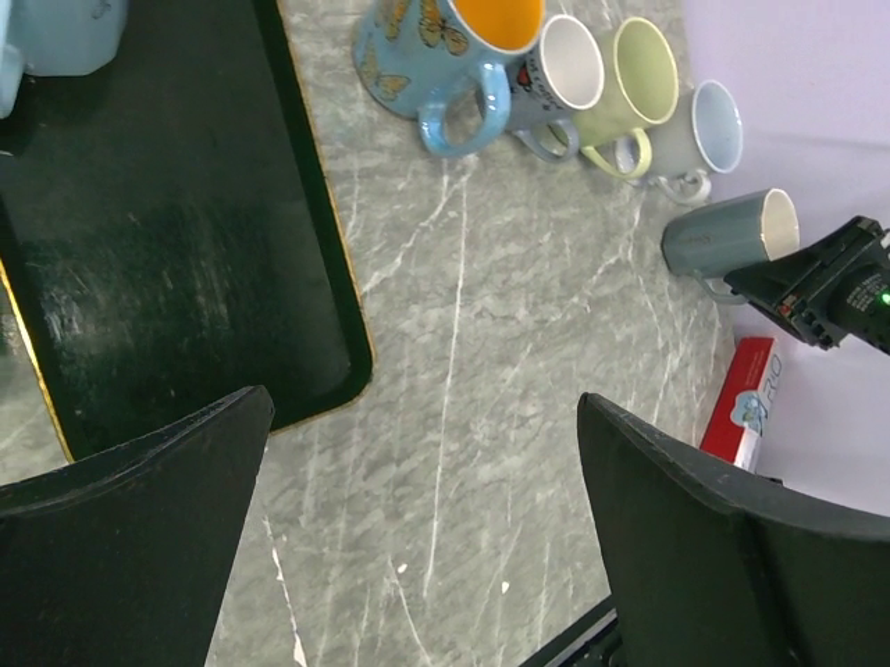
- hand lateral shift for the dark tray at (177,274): Left by 6.1 inches.
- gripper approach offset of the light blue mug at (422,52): 10.8 inches.
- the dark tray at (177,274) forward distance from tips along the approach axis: 5.9 inches.
